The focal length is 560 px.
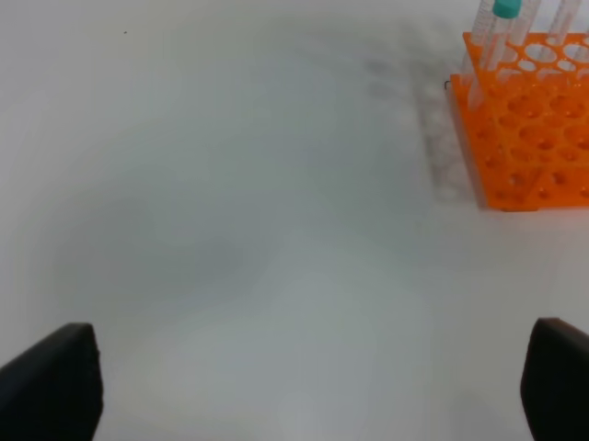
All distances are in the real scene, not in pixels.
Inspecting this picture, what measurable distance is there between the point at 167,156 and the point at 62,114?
122 millimetres

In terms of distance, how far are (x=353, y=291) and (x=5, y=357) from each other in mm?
253

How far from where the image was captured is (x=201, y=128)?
542 mm

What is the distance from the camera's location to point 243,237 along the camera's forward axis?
0.462 m

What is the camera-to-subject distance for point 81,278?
0.433 metres

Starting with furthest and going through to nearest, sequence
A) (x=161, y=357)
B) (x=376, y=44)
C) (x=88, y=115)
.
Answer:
(x=376, y=44)
(x=88, y=115)
(x=161, y=357)

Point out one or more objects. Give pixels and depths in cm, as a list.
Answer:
- rack (529, 130): 48.0 cm

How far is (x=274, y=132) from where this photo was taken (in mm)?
541

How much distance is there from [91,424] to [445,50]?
60.2 centimetres

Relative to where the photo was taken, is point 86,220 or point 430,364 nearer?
point 430,364

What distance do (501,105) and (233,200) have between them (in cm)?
24.9

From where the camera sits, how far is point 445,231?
0.472 m

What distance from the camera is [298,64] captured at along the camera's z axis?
0.609m

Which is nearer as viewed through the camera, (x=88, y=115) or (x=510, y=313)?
(x=510, y=313)

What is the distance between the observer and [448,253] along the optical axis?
1.501ft

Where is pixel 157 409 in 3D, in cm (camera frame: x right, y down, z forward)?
(-9.4, 12.3, 37.1)

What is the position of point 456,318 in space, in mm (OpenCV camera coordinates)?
(117, 71, 420)

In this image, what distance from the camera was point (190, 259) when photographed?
44.6 cm
